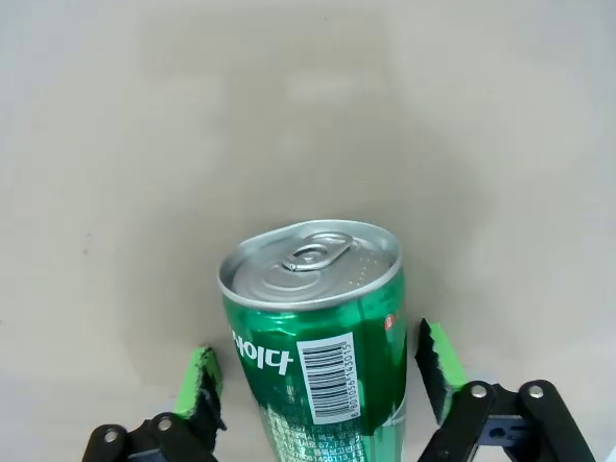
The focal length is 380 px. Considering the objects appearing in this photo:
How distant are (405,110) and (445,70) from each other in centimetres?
2.0

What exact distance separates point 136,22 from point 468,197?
0.129 meters

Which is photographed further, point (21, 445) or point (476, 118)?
point (21, 445)

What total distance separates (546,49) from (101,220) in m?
0.176

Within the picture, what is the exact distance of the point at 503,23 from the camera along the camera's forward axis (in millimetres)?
107

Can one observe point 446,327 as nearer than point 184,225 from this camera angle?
No

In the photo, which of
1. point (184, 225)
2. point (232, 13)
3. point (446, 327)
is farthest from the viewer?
point (446, 327)

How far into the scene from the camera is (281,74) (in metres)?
0.111

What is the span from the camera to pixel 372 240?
0.118 meters

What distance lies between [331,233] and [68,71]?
0.107 m

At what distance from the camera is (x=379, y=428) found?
4.59 inches

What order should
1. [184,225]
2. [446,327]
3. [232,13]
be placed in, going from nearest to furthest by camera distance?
[232,13]
[184,225]
[446,327]

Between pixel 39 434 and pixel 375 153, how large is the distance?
0.241 meters

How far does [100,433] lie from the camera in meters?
0.086

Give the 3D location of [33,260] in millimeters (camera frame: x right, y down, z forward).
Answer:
(-112, 11, 125)

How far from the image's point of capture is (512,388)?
0.168m

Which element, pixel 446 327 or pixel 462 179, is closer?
pixel 462 179

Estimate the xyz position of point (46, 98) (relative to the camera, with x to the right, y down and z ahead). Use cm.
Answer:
(-9.2, -4.8, 10.5)

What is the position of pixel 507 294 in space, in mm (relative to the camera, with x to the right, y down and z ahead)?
(86, 27, 146)

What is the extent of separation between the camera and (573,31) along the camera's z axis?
0.108 metres

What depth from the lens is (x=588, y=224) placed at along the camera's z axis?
137 mm

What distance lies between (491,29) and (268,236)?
0.107 m

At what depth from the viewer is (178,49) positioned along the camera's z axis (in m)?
0.105
